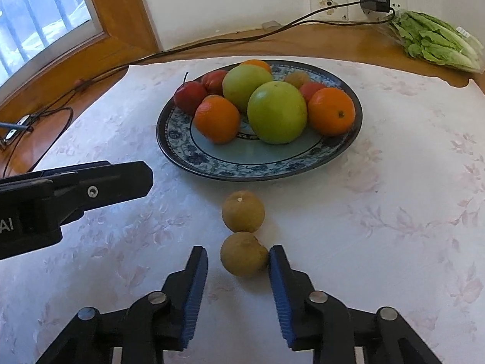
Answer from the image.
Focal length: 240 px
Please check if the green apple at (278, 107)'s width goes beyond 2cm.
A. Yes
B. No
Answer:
A
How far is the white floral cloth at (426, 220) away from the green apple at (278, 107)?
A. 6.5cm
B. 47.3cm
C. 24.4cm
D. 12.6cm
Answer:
D
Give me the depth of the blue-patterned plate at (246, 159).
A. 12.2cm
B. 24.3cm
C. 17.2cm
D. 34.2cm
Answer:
C
